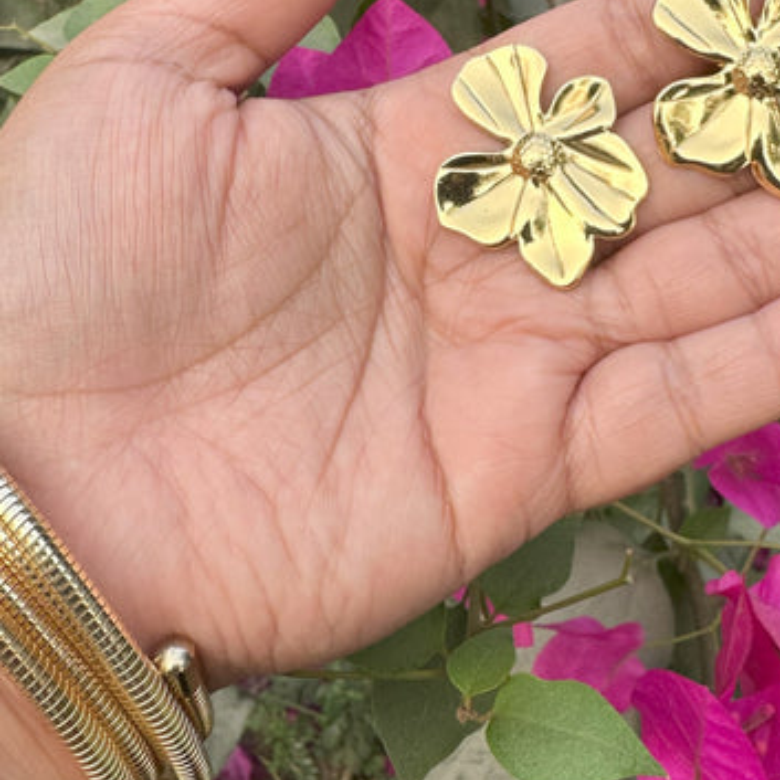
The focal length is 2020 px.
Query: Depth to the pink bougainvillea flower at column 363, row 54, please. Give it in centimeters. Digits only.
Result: 35.8
